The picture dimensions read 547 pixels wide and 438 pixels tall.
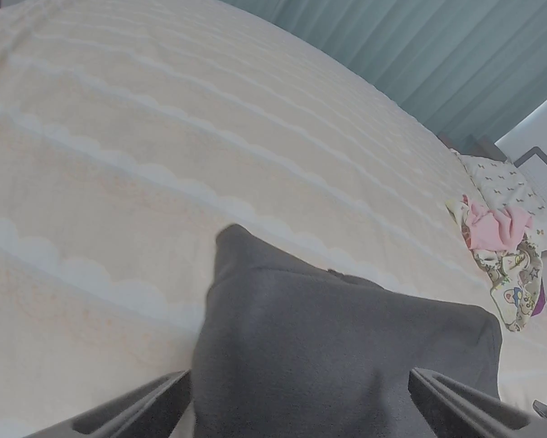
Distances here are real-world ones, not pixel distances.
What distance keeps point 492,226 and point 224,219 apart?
48.9 cm

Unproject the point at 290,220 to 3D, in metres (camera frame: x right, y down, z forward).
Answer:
(0.013, 0.001, 0.172)

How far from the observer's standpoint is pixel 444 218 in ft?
1.164

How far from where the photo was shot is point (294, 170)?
21.5cm

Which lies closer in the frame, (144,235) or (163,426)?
(163,426)

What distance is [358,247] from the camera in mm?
188

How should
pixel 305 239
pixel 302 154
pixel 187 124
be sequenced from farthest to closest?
pixel 302 154
pixel 187 124
pixel 305 239

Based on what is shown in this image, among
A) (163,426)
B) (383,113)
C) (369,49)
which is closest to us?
(163,426)

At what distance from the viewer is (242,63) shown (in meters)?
0.344

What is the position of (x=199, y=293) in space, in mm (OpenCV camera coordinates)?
(-37, 36, 112)

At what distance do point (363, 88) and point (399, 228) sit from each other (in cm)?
73.4

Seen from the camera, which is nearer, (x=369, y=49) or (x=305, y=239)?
(x=305, y=239)

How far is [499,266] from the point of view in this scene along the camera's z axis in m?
0.316

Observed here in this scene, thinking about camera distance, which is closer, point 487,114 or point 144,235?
point 144,235

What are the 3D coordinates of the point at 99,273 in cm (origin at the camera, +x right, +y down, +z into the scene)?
(-8.2, 2.2, 9.5)

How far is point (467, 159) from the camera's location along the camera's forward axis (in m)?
1.030

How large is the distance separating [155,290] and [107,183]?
0.240 ft

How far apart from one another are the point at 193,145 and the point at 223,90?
0.389 feet

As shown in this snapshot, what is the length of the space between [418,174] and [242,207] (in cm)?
41.5

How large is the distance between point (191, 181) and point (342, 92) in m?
0.516

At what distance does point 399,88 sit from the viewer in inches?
49.45

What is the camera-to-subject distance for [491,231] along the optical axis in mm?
333

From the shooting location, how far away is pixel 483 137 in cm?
128.1
